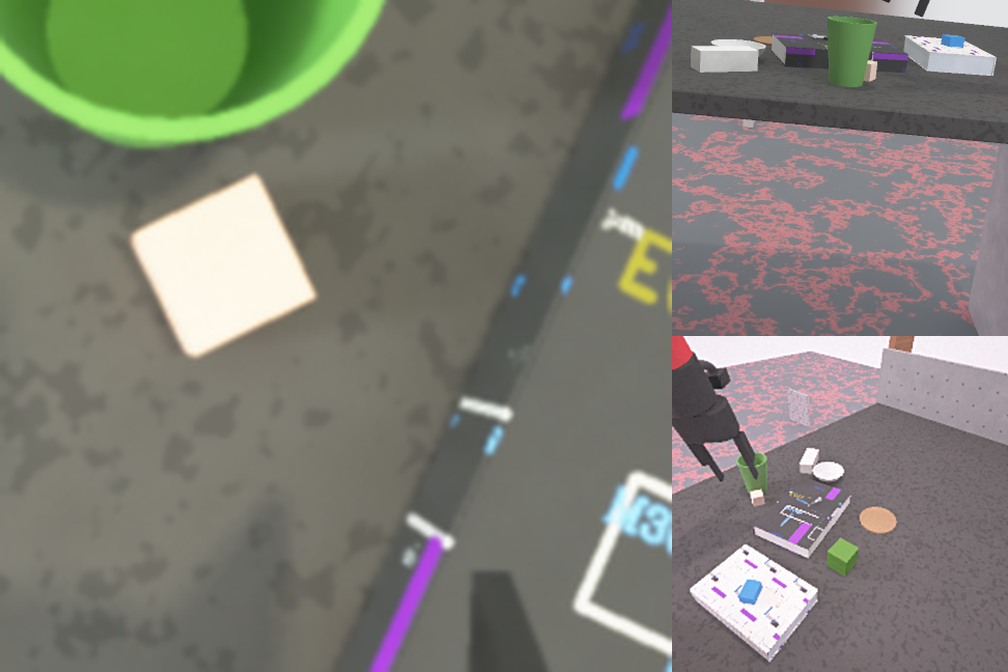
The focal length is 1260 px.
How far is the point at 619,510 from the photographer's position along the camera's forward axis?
255 millimetres

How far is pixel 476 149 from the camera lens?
0.280m

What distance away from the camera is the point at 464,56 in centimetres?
27.9

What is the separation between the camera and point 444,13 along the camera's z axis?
27.8cm

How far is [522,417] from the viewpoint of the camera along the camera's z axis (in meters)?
0.251

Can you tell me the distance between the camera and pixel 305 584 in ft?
0.902

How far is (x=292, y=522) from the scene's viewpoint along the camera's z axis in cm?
27.4
